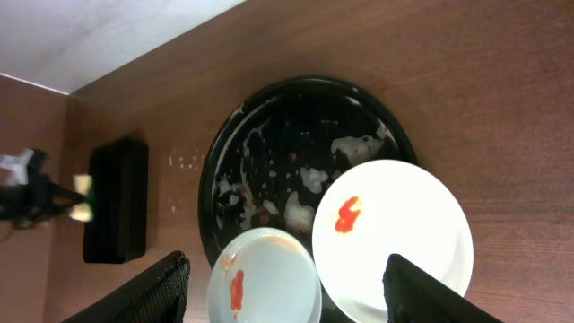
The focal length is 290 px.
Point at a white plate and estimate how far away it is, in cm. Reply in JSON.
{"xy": [411, 223], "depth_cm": 33.3}
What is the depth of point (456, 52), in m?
0.346
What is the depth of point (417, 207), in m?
0.330
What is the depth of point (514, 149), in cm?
30.2
